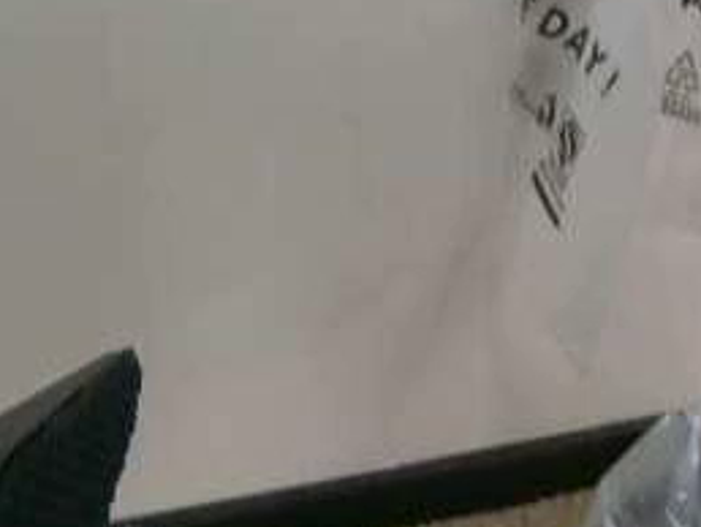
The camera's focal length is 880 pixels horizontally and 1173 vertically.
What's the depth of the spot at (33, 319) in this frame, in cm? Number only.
53.1
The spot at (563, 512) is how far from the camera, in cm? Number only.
69.7
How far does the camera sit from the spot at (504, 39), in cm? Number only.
51.0
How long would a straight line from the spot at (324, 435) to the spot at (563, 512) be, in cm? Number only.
21.2
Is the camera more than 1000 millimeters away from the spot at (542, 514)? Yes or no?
no
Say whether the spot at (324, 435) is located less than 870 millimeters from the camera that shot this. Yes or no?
yes
